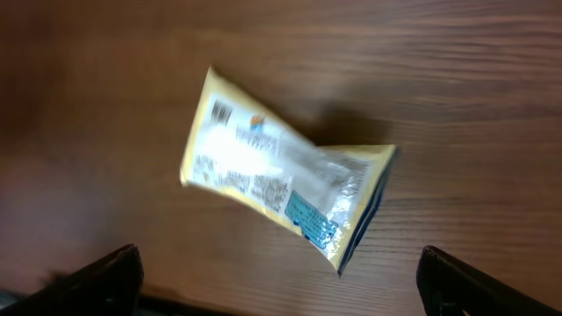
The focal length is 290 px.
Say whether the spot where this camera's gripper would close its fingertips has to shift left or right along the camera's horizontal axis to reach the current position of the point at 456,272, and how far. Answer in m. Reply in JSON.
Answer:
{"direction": "right", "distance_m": 0.047}

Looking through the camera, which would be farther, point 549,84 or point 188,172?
point 188,172

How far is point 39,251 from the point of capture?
0.47 meters

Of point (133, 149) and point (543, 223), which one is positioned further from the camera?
point (133, 149)

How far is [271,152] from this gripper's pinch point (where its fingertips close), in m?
0.17

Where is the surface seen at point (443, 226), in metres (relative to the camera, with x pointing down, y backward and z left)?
(0.071, -0.289, -0.168)

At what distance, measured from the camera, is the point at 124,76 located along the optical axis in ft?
1.13

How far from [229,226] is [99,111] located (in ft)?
0.74

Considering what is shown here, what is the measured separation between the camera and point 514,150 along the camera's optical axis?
25.7cm

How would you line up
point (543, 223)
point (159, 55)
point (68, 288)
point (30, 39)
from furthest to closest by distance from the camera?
1. point (30, 39)
2. point (159, 55)
3. point (543, 223)
4. point (68, 288)

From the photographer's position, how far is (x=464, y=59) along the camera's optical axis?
0.25 meters

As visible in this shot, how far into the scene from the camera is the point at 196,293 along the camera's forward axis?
398mm

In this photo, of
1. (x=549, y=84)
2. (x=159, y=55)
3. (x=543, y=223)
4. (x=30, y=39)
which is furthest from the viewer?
(x=30, y=39)

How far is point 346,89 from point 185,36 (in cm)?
18.4

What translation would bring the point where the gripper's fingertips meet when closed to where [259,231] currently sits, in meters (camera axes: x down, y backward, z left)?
(0.056, -0.252, 0.023)

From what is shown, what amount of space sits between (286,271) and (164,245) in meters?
0.17

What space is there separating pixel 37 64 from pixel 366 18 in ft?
1.36

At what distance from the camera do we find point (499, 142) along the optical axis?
0.850 feet

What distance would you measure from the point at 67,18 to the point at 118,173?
0.20 metres

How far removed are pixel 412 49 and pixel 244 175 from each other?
0.20 meters

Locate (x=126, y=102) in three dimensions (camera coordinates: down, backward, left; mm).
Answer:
(-67, -351, 189)

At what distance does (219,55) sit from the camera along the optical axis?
1.006ft

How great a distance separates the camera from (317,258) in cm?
33.6

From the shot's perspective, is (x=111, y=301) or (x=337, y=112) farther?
(x=337, y=112)

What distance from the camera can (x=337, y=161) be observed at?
24.3 centimetres

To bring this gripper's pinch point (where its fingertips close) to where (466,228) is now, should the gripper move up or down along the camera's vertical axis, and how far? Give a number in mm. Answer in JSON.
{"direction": "down", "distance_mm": 38}

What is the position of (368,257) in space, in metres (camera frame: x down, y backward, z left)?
(0.113, -0.318, -0.101)
